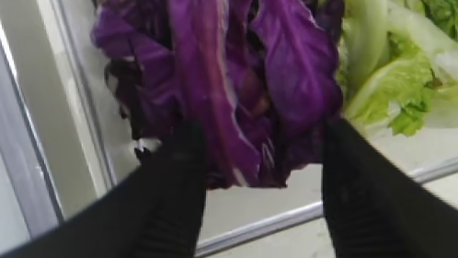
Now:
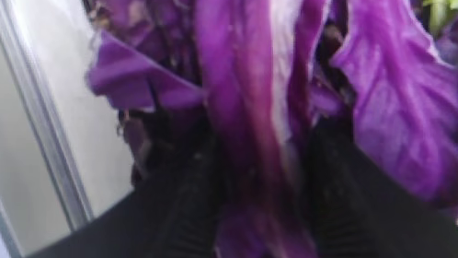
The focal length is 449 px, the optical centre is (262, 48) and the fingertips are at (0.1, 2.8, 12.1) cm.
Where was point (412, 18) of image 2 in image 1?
out of view
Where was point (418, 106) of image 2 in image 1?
[305, 55]
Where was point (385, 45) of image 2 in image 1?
[282, 16]
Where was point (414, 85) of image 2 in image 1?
[301, 42]
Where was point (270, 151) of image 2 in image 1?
[216, 78]
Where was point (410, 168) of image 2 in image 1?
[302, 97]
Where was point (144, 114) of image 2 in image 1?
[126, 63]
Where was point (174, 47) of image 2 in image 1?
[148, 15]
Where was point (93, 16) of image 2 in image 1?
out of view
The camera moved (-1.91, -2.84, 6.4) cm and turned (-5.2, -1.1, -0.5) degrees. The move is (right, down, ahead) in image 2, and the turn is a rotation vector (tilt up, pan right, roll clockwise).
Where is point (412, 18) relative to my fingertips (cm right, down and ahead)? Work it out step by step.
In image 1: out of view, so can't triangulate
Depth by eye ≈ 11.3 cm
Right of the camera = (x − centre x) × depth ÷ focal length = (412 − 262) × 11.3 ÷ 449 = 3.8 cm
Down from the camera = (y − centre y) × depth ÷ focal length = (18 − 48) × 11.3 ÷ 449 = -0.8 cm
Offset = (right, down, depth) − fingertips = (3.8, -0.8, 11.3) − (0.1, 2.8, 12.1) = (3.7, -3.6, -0.8) cm
Between the fingers? no
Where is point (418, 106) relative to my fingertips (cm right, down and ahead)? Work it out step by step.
In image 1: (305, 55)
Lens distortion: small
Without the rotation = (305, 55) rotated by (5.2, 1.1, 0.5) degrees = (314, 15)
Disparity in x = 314 − 418 = -104 px
Pixels from centre = 314 − 262 = 52 px
Depth = (focal length × move right − pixels from centre × move ahead) ÷ disparity = (449 × (-1.91) − 52 × 6.4) ÷ (-104) = (-857.59 − 332.8) ÷ (-104) = -1190.39 ÷ (-104) = 11.4 cm
Right of the camera = (x − centre x) × depth ÷ focal length = (418 − 262) × 11.4 ÷ 449 = 4.0 cm
Down from the camera = (y − centre y) × depth ÷ focal length = (106 − 48) × 11.4 ÷ 449 = 1.5 cm
Offset = (right, down, depth) − fingertips = (4.0, 1.5, 11.4) − (0.1, 2.8, 12.1) = (3.9, -1.3, -0.7) cm
Between the fingers? maybe
